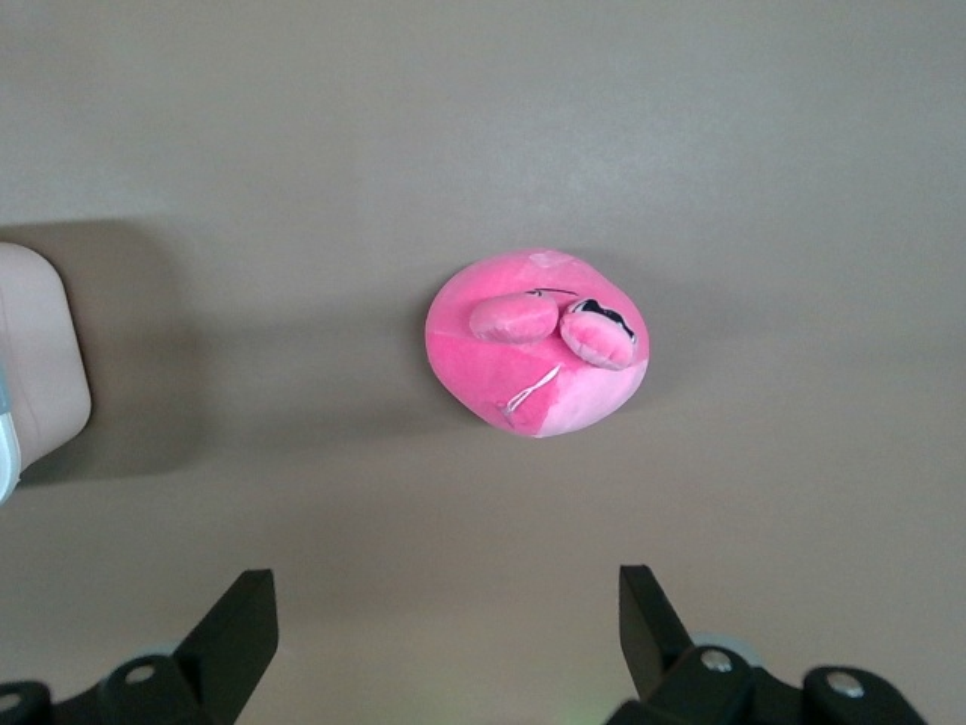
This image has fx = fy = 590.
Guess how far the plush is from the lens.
about 418 mm
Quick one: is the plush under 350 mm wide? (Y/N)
Y
